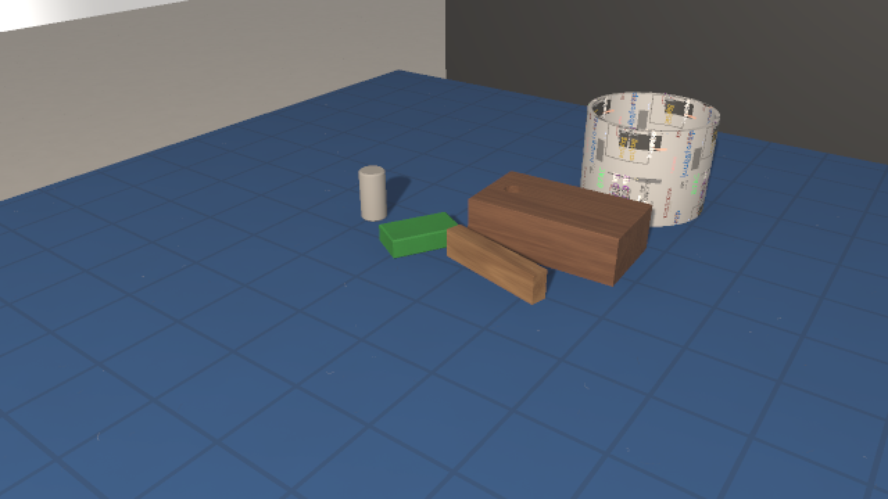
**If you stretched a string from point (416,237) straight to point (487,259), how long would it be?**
~6.1cm.

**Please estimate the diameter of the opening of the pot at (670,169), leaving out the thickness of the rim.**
~9.6cm.

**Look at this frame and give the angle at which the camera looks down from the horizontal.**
~29 degrees.

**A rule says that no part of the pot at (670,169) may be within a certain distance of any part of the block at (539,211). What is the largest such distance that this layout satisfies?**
~3.1cm.

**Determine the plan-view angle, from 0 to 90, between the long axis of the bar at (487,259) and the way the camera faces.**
~40 degrees.

